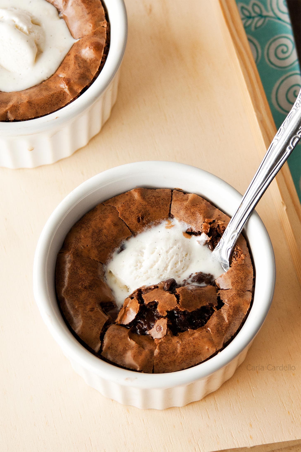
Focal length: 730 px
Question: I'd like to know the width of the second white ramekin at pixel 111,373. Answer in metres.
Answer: ~0.099 m.

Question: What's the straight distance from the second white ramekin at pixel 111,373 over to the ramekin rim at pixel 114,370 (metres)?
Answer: ~0.002 m.

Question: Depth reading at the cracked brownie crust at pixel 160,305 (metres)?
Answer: ~0.297 m.

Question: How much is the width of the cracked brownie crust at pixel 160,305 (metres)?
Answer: ~0.080 m.

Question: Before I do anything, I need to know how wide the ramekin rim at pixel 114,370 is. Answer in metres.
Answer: ~0.091 m.

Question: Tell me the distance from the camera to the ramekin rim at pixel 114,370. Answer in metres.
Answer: ~0.284 m.

